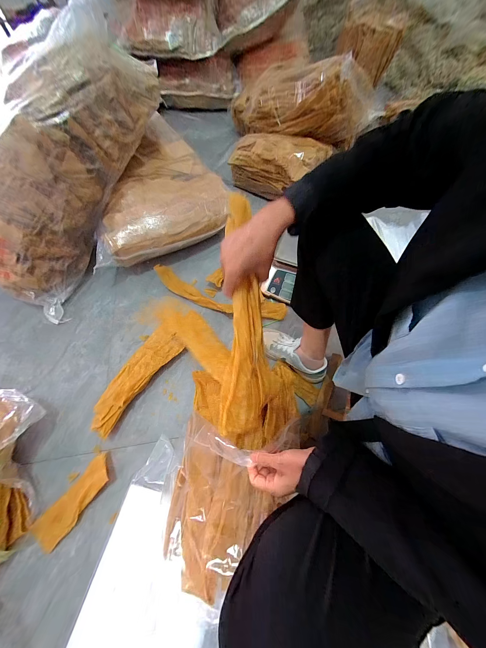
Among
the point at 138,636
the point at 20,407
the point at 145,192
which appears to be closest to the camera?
the point at 138,636

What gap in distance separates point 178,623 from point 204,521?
230 millimetres

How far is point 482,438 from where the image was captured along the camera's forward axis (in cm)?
15.7

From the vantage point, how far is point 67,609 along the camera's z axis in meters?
0.47

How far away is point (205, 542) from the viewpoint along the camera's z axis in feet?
1.36

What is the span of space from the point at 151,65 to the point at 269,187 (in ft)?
1.72

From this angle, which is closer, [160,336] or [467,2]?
[160,336]

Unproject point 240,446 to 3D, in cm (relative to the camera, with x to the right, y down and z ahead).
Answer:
(-0.4, 27.0, 48.4)

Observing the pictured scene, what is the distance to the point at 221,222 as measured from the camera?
2.796 ft

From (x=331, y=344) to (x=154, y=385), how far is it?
0.58 metres

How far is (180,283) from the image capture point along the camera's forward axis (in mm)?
813

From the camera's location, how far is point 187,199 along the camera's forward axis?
2.601 ft

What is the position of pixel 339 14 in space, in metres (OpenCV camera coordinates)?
(0.569, -1.823, 1.290)

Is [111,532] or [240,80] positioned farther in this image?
[240,80]

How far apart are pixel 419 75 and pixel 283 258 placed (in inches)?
55.91

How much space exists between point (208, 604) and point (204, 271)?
86.0cm

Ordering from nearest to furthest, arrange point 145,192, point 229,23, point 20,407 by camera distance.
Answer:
point 20,407, point 145,192, point 229,23

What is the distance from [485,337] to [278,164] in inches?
37.86

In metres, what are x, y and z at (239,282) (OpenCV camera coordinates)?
(-0.006, -0.065, 0.348)

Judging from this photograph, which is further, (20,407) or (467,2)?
(467,2)

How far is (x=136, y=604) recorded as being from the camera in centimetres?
45.8

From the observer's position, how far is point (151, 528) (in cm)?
52.0

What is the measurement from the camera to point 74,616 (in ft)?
1.51
